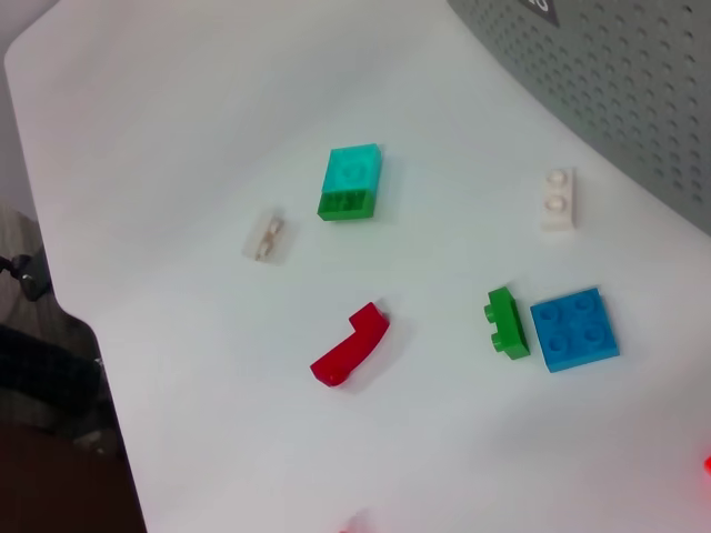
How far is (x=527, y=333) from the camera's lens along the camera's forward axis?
0.33 m

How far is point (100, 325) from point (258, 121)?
0.599ft

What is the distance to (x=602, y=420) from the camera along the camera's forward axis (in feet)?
0.97

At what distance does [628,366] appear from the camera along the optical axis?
30.1 cm

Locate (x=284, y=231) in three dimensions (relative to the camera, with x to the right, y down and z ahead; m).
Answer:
(-0.050, -0.025, 0.432)

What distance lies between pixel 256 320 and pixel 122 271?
135mm

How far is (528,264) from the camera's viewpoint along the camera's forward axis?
345 millimetres

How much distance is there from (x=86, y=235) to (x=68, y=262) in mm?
24

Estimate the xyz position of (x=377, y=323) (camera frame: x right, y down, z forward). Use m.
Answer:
(0.008, 0.029, 0.357)

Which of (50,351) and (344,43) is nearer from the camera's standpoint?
(344,43)

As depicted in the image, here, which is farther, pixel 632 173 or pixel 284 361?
pixel 284 361

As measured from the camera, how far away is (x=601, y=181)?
347mm

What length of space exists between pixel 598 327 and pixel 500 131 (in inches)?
5.48

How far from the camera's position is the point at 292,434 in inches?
14.25

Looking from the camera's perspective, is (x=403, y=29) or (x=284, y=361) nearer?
(x=284, y=361)

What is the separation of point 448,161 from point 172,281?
0.20 m

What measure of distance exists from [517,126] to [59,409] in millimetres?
1399

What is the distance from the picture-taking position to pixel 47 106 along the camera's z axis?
25.26 inches

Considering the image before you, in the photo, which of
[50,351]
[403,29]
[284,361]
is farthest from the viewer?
[50,351]

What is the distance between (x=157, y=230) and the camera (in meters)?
0.49

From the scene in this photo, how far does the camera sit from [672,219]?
1.057 feet

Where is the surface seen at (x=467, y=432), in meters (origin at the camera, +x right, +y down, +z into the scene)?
(0.050, 0.077, 0.320)

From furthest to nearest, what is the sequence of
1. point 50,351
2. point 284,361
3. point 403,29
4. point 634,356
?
point 50,351 > point 403,29 > point 284,361 > point 634,356
